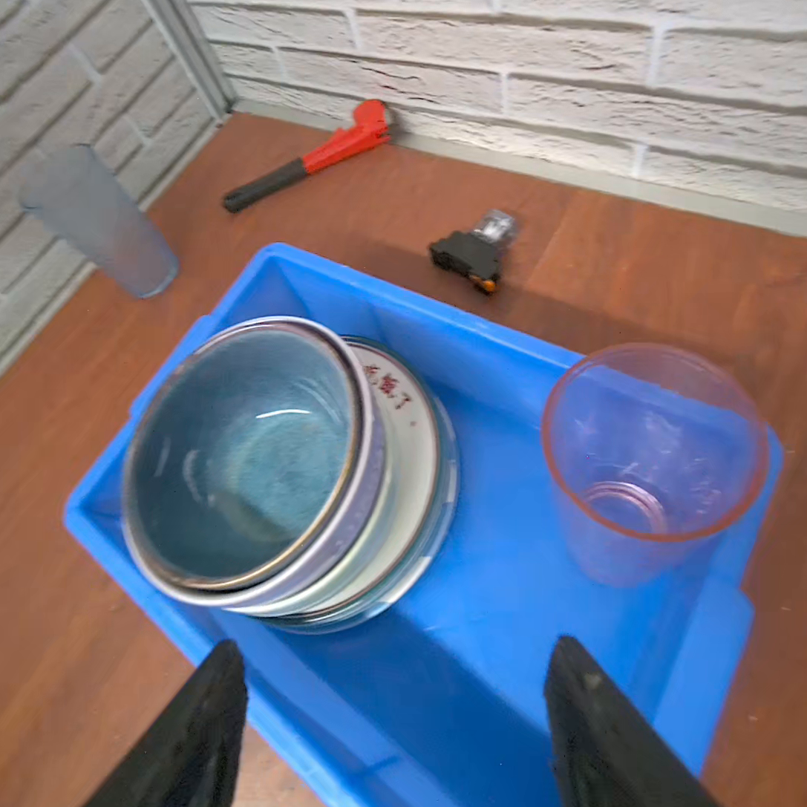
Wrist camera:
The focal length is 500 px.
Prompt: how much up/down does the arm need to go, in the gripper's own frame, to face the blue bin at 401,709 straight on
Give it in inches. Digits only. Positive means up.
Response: -8.8

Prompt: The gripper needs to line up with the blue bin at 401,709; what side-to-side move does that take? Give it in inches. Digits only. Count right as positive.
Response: 0.3

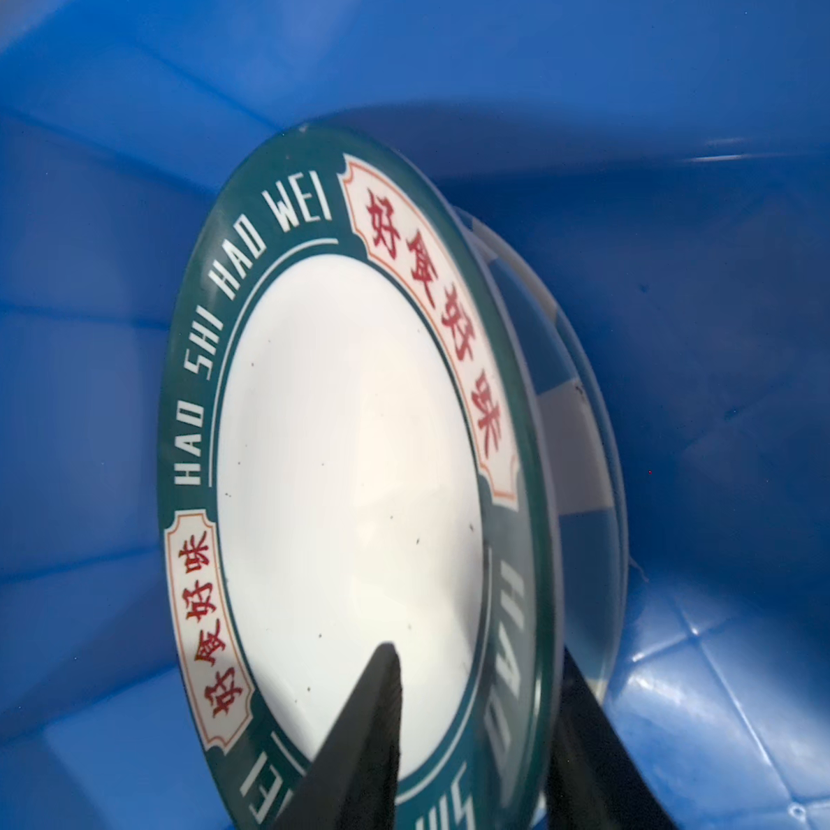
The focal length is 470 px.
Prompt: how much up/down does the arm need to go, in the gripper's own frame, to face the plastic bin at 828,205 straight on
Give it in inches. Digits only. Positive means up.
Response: 3.0

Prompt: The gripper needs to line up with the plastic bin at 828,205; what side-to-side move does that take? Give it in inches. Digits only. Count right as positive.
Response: 3.1

